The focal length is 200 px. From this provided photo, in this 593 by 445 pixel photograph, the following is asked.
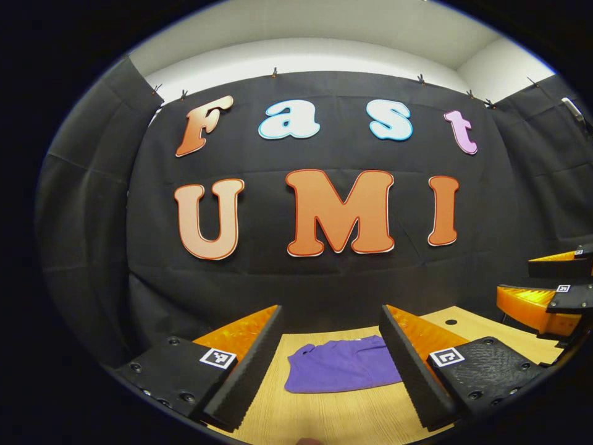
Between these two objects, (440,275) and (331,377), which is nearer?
(331,377)

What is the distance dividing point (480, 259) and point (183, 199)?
1.406 metres

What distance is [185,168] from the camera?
2.459 ft

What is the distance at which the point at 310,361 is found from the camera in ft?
1.740

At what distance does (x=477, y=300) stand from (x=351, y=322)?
727mm

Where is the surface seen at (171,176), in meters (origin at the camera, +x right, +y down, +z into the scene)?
(-0.583, -0.238, 0.753)

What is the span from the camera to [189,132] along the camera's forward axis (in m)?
0.758

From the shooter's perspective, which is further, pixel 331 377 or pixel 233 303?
pixel 233 303

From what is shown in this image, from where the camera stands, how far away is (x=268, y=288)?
713 mm

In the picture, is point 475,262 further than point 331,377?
Yes

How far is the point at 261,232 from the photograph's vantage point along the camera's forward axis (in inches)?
27.93

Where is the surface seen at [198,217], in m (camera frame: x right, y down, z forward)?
(-0.401, -0.027, 0.735)

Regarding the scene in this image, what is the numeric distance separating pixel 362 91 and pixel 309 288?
3.297ft

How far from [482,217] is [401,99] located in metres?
0.763

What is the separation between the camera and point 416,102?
2.169 ft

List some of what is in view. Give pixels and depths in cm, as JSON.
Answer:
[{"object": "purple garment", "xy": [344, 372], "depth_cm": 42.6}]

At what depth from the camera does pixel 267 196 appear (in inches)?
27.97

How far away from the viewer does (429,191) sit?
0.650 m
